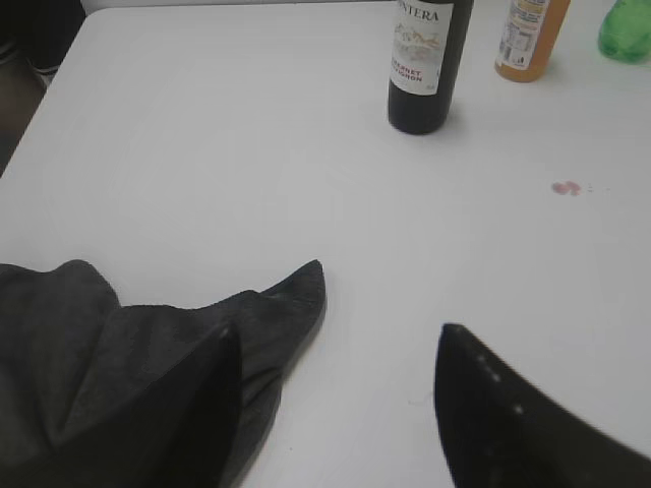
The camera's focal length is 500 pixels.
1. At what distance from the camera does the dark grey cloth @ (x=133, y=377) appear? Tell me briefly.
11.6 inches.
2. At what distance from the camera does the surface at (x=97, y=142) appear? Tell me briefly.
18.1 inches.
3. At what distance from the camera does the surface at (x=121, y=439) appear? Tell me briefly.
2.8 inches.
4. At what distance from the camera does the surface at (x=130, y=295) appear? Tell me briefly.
14.2 inches.
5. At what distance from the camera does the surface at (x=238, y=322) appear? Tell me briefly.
12.4 inches.
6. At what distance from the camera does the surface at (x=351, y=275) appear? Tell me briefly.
14.4 inches.
